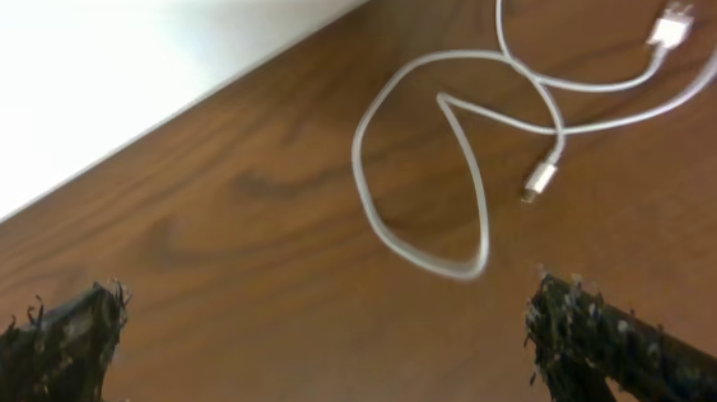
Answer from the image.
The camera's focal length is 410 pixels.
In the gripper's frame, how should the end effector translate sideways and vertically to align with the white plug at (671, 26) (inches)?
Move 8.2 inches to the right and 2.0 inches up.
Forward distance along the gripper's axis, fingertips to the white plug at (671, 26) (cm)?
Roughly 18.5 centimeters ahead of the tips.
